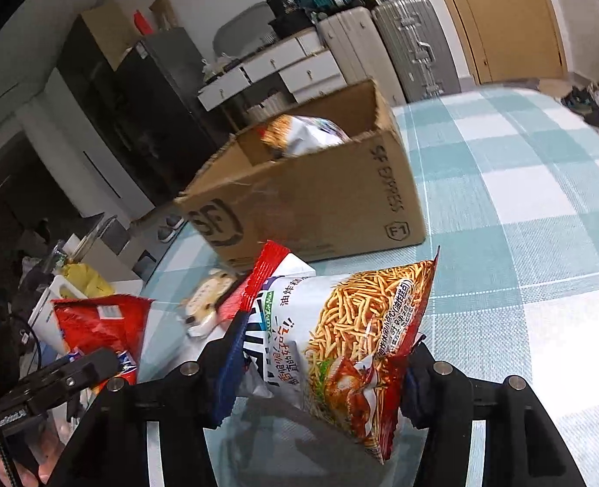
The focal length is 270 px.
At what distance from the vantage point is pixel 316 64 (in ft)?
4.83

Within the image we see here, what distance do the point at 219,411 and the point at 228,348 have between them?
0.088ft

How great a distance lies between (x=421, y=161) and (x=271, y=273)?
0.26 metres

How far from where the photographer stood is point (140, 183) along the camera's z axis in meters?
2.81

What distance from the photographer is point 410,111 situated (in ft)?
1.38

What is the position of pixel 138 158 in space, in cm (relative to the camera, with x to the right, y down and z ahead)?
(-184.0, -96.1, 252.2)

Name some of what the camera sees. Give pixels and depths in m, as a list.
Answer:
- noodle-snack bag (346, 342): 0.088 m

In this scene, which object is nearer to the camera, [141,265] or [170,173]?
[141,265]

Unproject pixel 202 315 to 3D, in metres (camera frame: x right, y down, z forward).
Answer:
(-0.102, 0.075, 0.258)

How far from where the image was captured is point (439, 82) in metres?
1.29

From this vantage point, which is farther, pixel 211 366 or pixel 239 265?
pixel 239 265

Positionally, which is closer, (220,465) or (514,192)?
(220,465)

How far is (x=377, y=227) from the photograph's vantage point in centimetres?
21.2

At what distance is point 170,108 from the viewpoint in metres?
1.91

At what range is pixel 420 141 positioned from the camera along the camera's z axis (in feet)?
1.08

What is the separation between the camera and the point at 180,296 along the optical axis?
1.134 ft

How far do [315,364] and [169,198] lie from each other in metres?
3.27

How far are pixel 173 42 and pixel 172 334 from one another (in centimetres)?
251.0
